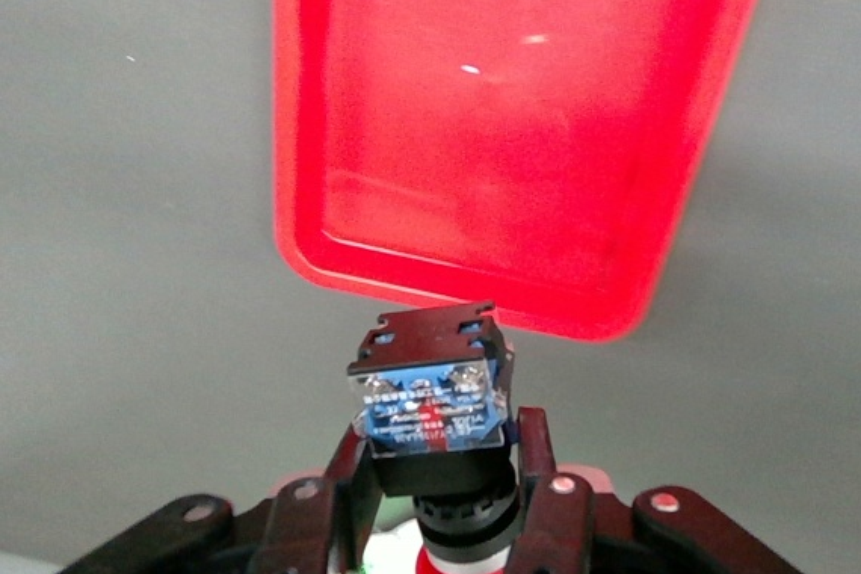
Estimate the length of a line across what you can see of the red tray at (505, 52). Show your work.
True size ≈ 27.6 cm
Opposite edges: (277, 108), (716, 108)
Apparent size = 716 − 277 = 439 px
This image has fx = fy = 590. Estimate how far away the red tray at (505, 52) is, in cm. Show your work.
Distance = focal length × true size ÷ apparent size = 590 × 27.6 ÷ 439 = 37.1 cm
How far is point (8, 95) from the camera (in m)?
0.422
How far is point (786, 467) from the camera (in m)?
0.489
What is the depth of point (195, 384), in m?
0.532
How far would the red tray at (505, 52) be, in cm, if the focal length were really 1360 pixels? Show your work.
Distance = focal length × true size ÷ apparent size = 1360 × 27.6 ÷ 439 = 85.5 cm
